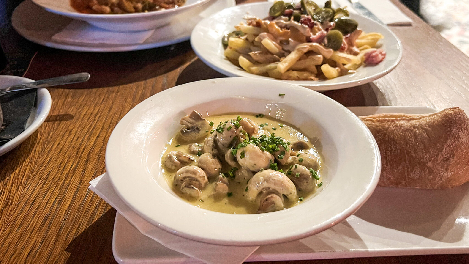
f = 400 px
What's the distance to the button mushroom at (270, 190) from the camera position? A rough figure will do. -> 30 cm.
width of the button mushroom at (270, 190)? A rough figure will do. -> 4 cm.
